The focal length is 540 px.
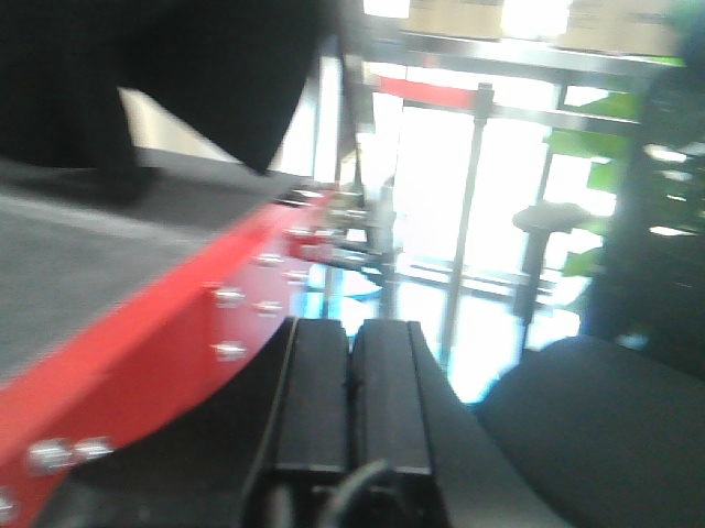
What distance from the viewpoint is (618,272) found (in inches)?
40.70

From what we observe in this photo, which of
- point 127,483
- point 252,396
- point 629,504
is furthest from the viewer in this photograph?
point 629,504

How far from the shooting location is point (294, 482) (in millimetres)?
73

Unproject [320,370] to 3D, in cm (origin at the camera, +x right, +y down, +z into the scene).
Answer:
(-0.4, 2.3, 9.5)

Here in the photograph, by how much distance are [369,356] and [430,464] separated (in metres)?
0.03

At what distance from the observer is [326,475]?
7.4 centimetres

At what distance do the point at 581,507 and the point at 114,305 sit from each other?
65.0cm

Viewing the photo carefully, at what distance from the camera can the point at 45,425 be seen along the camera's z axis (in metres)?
0.24

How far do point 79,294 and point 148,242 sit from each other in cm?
10.0

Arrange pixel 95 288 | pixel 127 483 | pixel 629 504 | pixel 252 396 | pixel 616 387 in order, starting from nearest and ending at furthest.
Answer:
pixel 127 483
pixel 252 396
pixel 95 288
pixel 629 504
pixel 616 387

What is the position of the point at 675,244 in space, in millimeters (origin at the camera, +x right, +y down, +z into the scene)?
(593, 12, 966)

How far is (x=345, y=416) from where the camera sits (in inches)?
3.33

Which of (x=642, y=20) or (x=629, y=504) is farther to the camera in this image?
(x=642, y=20)

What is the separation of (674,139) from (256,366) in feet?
3.41

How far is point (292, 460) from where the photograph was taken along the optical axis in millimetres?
75

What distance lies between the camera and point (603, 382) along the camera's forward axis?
0.90 metres

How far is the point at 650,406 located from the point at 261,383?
95.1cm

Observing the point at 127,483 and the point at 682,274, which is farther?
the point at 682,274

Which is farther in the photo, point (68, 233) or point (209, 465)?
point (68, 233)

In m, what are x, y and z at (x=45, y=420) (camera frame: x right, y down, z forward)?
(-0.133, 0.083, 0.246)

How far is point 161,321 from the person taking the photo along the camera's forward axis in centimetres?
33.9

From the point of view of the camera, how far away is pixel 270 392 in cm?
8.8
